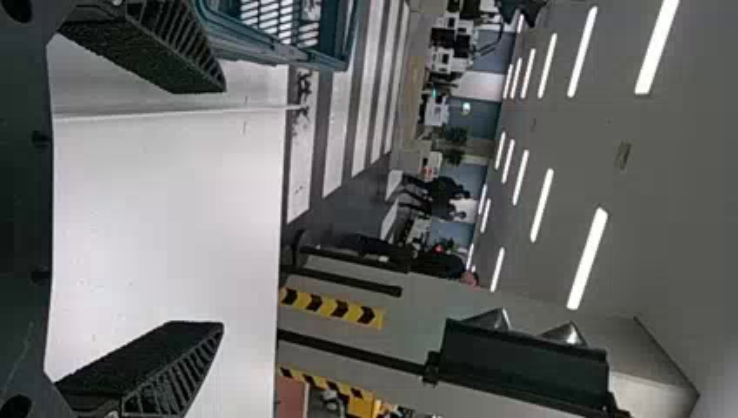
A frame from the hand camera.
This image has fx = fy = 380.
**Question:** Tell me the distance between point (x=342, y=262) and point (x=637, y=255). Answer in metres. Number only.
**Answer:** 2.48

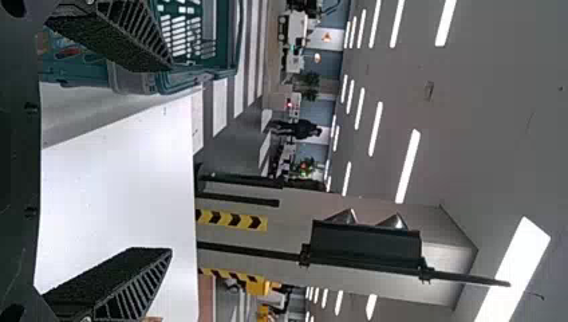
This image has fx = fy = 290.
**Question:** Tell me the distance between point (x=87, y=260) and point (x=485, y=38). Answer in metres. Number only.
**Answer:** 3.59

